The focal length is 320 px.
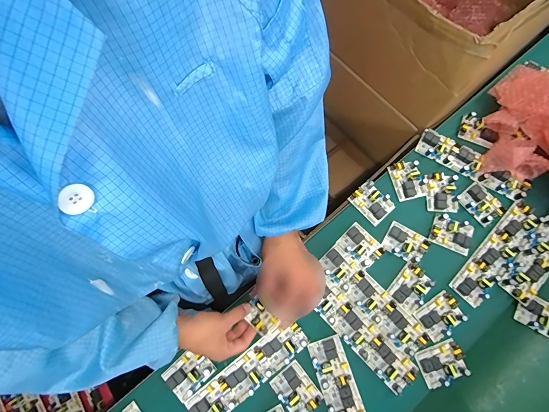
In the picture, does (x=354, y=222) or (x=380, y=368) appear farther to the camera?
(x=354, y=222)

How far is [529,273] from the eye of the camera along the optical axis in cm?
62.8

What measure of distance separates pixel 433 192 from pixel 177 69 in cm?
61.4

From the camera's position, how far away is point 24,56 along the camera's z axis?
0.148m

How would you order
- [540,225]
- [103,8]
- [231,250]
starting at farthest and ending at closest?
1. [540,225]
2. [231,250]
3. [103,8]

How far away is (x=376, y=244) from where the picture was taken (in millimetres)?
646

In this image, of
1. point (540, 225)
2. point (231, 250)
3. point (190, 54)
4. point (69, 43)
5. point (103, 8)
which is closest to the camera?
point (69, 43)

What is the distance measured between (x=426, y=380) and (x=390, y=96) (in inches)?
23.23

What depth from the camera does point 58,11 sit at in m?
0.150

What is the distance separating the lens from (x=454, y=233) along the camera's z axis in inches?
25.67

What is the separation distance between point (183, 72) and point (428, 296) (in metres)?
0.598

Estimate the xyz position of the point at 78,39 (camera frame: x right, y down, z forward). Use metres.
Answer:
(-0.096, -0.081, 0.156)

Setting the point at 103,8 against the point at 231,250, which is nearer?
the point at 103,8

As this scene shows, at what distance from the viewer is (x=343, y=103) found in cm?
86.5

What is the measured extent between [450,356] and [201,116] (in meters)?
0.615

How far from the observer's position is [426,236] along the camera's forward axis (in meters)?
0.658

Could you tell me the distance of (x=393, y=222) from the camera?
2.161 ft

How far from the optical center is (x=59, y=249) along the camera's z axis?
0.827 feet

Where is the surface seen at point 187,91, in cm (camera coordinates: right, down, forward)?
(-6.6, -8.7, 24.4)

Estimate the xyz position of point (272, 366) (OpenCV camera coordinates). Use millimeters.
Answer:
(-4, 293, 585)

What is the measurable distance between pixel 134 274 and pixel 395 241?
19.85 inches

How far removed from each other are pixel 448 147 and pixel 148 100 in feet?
2.198

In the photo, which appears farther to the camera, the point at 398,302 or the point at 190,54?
the point at 398,302
